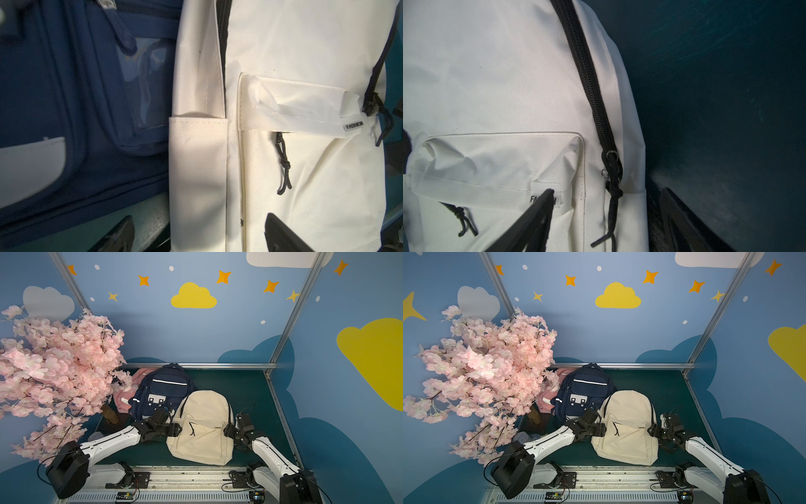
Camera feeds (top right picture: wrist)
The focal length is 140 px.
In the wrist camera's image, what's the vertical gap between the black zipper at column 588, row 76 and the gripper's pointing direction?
The black zipper at column 588, row 76 is 7cm up.

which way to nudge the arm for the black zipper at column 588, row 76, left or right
Hmm, left.

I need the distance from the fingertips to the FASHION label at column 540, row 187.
9cm away.

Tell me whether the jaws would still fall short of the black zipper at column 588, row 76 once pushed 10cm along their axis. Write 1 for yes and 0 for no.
0

